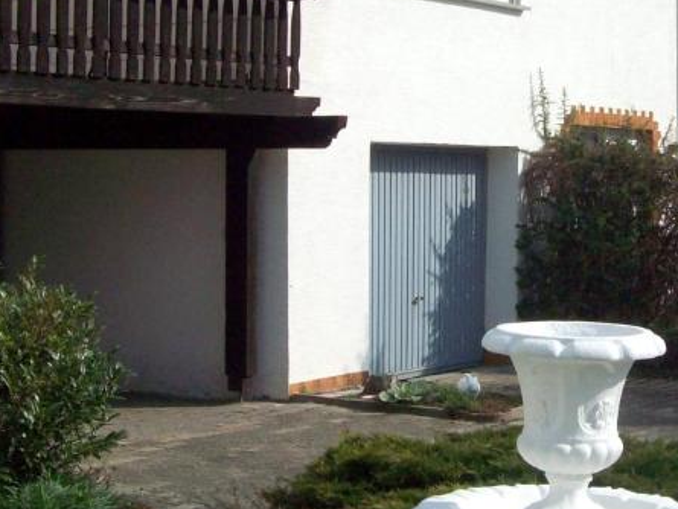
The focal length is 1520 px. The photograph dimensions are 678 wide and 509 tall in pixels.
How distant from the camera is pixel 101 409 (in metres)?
7.83

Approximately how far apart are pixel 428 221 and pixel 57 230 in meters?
3.21

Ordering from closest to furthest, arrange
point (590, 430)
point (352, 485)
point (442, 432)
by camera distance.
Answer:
point (590, 430)
point (352, 485)
point (442, 432)

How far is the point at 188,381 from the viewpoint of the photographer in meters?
12.5

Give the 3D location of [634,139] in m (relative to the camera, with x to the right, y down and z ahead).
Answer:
(2.88, -1.12, 14.68)

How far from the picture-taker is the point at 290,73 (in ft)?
38.2

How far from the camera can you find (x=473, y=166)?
14273 mm

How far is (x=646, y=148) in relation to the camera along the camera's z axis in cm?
1419

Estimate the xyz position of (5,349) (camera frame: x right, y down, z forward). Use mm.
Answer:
(-1559, 439, 7461)

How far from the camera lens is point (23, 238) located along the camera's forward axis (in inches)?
538

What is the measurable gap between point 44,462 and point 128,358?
205 inches

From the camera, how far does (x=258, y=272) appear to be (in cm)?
1201

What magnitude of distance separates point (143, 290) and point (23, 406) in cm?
534

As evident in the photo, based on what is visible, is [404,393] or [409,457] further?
[404,393]

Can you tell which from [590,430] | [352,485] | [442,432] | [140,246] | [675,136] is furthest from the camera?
[675,136]

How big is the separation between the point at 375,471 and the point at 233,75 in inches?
210

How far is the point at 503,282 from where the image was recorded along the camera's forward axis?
14.4 m

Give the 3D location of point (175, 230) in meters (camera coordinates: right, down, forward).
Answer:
(-1.30, -0.20, 12.53)

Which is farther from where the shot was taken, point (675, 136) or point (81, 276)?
point (675, 136)

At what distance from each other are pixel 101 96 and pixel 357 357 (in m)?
3.57

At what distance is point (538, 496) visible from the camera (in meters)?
4.69

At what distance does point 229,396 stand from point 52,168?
2.76m

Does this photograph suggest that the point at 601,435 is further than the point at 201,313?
No
